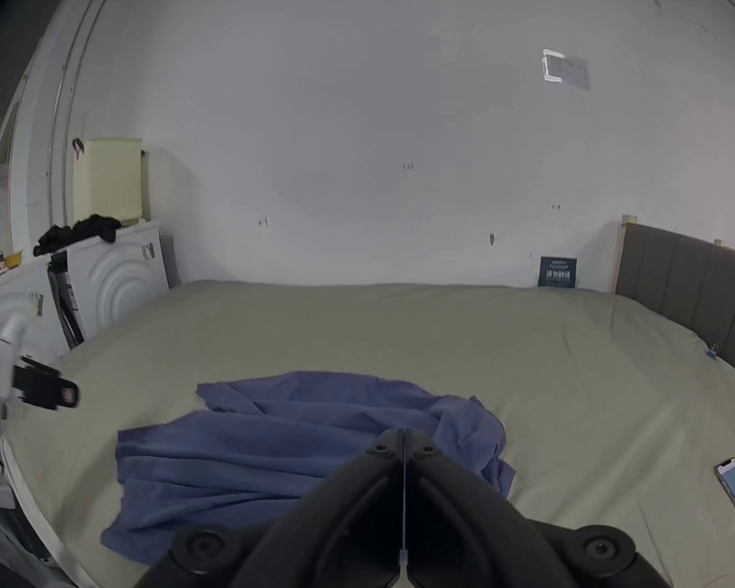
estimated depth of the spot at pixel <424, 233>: 1099 mm
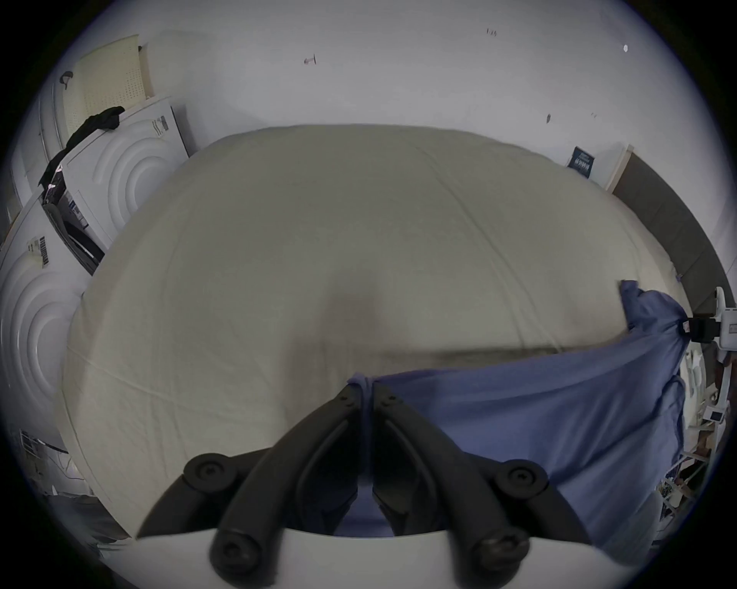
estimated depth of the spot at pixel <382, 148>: 419 mm
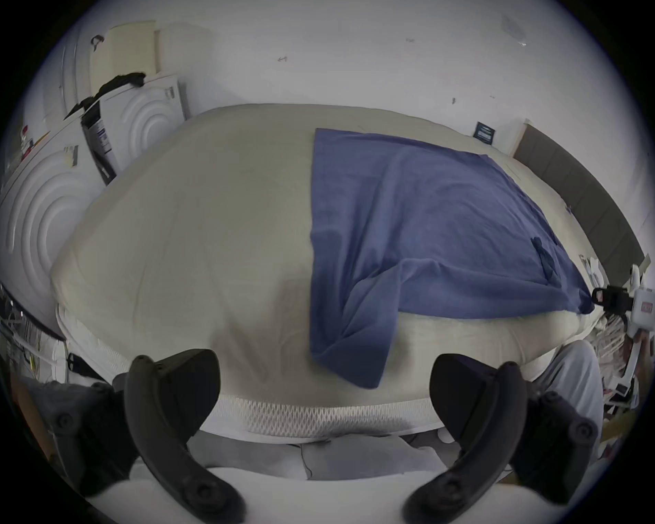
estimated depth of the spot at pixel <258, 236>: 208 mm
